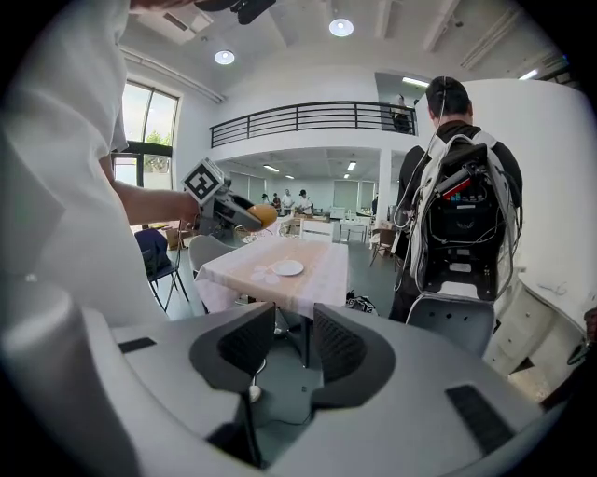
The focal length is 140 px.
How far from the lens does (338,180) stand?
577.5cm

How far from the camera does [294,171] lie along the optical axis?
541.5cm

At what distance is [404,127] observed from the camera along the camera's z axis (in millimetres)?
2518

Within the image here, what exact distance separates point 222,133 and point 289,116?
7.871 ft

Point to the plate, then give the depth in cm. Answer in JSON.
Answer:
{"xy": [287, 266], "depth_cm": 68.5}

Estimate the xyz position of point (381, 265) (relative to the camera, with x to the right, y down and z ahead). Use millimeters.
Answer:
(1461, 526, 2277)

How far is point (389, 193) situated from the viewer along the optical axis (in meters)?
2.922

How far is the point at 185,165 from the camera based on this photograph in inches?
129.54

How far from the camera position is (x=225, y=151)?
12.302ft

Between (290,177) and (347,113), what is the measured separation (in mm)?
3294

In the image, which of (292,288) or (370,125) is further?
(370,125)

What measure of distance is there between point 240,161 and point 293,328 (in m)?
5.762

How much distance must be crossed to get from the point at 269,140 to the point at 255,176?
104.27 inches

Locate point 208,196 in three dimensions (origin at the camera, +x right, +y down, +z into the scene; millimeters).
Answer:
(-176, -77, 243)

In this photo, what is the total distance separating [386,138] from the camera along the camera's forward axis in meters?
2.589

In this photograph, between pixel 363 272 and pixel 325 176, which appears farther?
pixel 325 176

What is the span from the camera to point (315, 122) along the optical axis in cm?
306.3

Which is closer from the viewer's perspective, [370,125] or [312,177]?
[370,125]
